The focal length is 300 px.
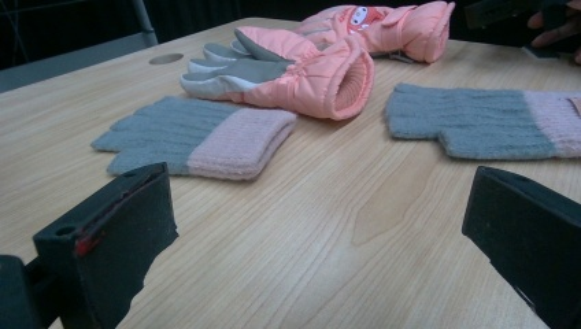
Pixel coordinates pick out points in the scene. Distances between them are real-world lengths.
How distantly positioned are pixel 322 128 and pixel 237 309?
0.16 meters

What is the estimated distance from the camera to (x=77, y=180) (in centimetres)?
21.8

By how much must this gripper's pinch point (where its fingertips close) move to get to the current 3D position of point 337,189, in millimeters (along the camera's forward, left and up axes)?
(75, -20, -8)

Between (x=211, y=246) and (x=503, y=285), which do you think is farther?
(x=211, y=246)

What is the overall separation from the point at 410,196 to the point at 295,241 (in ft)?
0.25

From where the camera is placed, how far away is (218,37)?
0.52 m

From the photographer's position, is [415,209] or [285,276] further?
[415,209]

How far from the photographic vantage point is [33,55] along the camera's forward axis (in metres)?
1.34

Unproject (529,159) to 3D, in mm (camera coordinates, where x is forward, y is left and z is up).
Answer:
(196, -159, 3)

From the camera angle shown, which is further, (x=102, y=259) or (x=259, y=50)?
(x=259, y=50)

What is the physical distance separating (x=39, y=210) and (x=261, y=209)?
0.15m

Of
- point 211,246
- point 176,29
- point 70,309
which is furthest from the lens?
point 176,29

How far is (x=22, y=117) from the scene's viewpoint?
31.7 centimetres

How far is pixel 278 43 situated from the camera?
0.30 meters

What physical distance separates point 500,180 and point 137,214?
0.304 ft

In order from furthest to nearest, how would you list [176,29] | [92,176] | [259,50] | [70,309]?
[176,29] > [259,50] > [92,176] > [70,309]

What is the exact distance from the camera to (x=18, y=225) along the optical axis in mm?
185

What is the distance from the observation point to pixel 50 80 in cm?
40.7

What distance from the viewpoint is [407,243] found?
15.3 cm

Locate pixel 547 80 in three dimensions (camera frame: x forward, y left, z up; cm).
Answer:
(28.6, -24.9, 8.2)

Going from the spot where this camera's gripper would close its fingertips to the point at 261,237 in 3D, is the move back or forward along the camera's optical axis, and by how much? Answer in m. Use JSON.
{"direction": "forward", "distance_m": 0.050}

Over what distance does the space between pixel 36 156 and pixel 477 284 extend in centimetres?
32.6

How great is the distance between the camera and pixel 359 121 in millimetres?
252

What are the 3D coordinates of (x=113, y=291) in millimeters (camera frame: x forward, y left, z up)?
(64, 39, -28)

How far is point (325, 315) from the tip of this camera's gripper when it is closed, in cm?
5.9

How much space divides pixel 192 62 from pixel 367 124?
0.21 m

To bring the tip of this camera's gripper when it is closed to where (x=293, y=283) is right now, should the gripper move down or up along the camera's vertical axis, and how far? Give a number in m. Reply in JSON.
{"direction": "down", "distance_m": 0.048}
